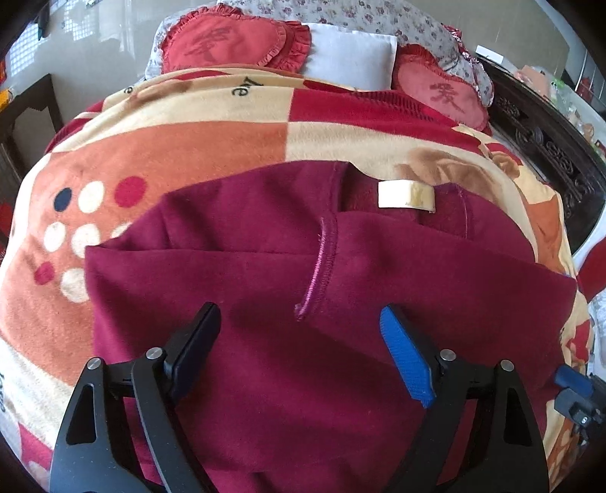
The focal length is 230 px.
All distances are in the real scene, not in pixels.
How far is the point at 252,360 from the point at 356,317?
0.060m

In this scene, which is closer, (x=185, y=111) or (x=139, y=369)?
(x=139, y=369)

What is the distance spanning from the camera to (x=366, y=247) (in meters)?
0.133

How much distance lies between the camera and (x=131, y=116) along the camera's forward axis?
0.618 ft

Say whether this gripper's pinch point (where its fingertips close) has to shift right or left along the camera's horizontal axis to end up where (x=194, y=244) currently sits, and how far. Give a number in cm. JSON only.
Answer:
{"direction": "left", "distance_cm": 6.3}

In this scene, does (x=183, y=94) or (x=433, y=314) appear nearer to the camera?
(x=433, y=314)

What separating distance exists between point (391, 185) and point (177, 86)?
0.263 metres

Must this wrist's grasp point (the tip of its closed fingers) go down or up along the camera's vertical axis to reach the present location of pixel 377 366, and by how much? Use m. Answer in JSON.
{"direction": "down", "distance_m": 0.029}

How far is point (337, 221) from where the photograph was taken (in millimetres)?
140

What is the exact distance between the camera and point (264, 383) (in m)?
0.107

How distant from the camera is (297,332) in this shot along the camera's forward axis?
0.386ft

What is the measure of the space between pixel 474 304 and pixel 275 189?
14.9 centimetres

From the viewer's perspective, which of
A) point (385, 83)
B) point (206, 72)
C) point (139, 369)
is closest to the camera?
point (139, 369)

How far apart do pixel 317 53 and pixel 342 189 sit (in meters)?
0.545

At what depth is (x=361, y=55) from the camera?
1.490ft

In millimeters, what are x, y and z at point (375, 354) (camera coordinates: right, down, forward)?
(41, 57, 114)

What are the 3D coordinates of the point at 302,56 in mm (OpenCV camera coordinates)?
(7, -475, 432)

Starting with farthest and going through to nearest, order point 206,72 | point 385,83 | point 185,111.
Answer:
point 385,83, point 206,72, point 185,111

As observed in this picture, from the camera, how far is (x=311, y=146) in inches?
7.10

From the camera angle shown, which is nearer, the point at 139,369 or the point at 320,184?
the point at 139,369

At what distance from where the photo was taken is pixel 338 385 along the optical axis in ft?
0.349

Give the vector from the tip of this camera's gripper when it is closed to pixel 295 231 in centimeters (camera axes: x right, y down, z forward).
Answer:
(-0.2, -4.5, 0.5)

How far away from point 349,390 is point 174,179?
0.180 metres

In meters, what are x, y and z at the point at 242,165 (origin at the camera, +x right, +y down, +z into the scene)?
(-0.042, -0.062, 0.162)

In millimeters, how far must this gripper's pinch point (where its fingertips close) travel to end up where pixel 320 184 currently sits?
76

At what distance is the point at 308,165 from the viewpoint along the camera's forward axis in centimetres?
14.1

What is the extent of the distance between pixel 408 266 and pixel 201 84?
0.282 meters
